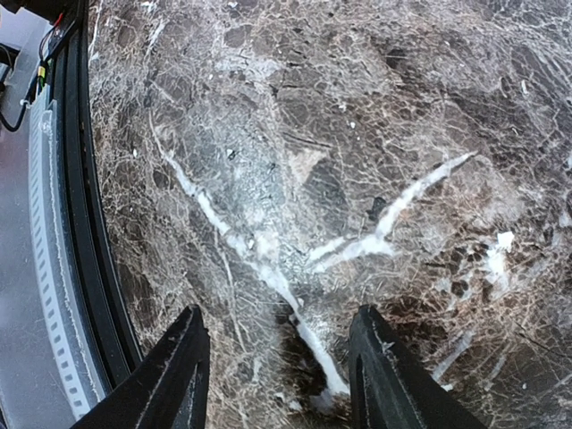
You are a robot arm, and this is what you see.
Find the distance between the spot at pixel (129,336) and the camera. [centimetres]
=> About 15.3 cm from the camera.
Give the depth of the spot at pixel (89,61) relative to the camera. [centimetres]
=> About 22.2 cm.
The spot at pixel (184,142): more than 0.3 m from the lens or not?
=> No
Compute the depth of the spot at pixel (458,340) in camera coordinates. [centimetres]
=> 8.4 cm or so.
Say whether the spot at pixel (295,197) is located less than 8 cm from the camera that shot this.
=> No
